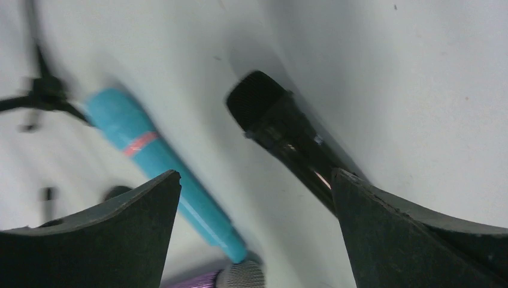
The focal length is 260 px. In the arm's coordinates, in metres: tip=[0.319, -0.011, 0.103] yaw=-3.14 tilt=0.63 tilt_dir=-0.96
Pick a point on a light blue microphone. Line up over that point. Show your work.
Light blue microphone: at (117, 115)
Going straight down, the gripper lands at: (281, 145)
Gap right in the picture ~ -0.167 m
Gap up in the picture ~ 0.005 m
Picture right, in the arm's axes = (cos(yaw), sin(yaw)) = (cos(-3.14), sin(-3.14)) = (-1.000, -0.002)
Picture up, in the arm's axes = (-sin(yaw), cos(yaw)) = (0.002, -1.000)
Move = gap right * picture right + gap up * picture up = -0.167 * (-1.000, -0.002) + 0.005 * (0.002, -1.000) = (0.167, -0.005) m
Goal = tip + move = (0.319, -0.011) + (0.167, -0.005) = (0.486, -0.016) m
Length of the move = sqrt(0.167**2 + (-0.005)**2) = 0.167 m
Lined up to begin with (within 0.02 m)? 0.167 >= 0.02, so no
